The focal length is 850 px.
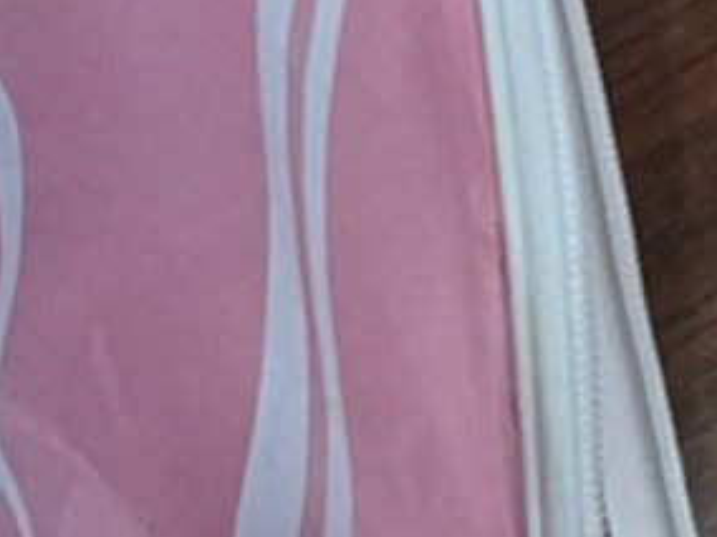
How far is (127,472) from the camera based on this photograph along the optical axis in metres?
0.13

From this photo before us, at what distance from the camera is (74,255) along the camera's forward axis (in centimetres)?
13.8

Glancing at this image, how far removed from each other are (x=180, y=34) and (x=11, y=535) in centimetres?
9.1

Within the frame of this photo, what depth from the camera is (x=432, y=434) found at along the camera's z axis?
0.396 feet

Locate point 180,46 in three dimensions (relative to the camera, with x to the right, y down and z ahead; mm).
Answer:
(-31, -38, 140)

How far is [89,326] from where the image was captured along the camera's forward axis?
5.38 inches

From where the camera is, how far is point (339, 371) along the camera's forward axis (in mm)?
126

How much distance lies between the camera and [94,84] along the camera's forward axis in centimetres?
14.3

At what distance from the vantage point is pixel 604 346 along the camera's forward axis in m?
0.12

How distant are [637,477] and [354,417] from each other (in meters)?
0.04

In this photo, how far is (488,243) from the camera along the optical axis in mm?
124

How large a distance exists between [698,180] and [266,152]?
2.63 inches

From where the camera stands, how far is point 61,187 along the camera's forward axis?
0.460 feet

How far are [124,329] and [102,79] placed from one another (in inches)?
1.71

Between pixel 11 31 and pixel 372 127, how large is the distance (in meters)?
0.07

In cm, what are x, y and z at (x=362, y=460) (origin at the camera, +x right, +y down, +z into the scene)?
(0.0, 2.8, 12.3)

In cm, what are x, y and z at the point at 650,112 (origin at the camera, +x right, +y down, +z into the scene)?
(4.4, -2.4, 12.2)

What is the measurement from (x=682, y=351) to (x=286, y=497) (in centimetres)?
6.4
